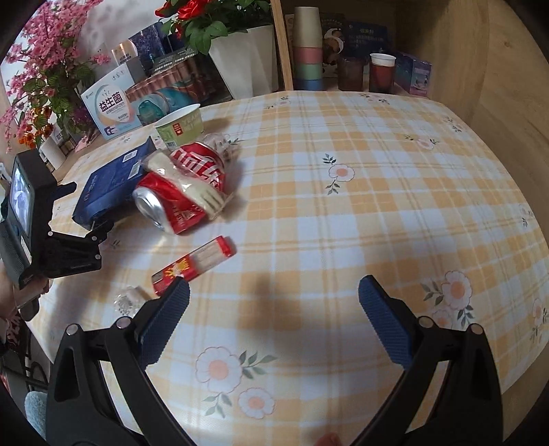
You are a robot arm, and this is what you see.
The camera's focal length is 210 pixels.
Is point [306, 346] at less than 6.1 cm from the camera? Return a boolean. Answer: false
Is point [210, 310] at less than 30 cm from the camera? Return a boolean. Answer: true
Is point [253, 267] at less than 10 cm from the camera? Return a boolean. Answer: false
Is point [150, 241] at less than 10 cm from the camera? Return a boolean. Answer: false
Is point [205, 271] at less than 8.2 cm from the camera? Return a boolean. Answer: false
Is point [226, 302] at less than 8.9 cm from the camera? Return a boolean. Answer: false
